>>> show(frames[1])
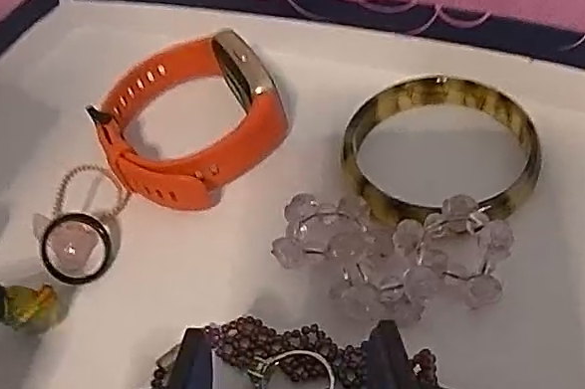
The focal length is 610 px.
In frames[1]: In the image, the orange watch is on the left.
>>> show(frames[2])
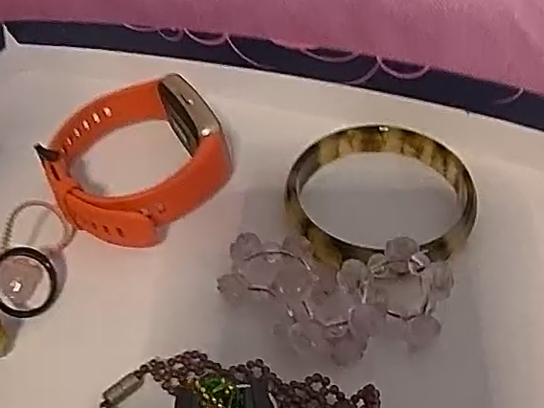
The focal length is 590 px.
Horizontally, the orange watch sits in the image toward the left.
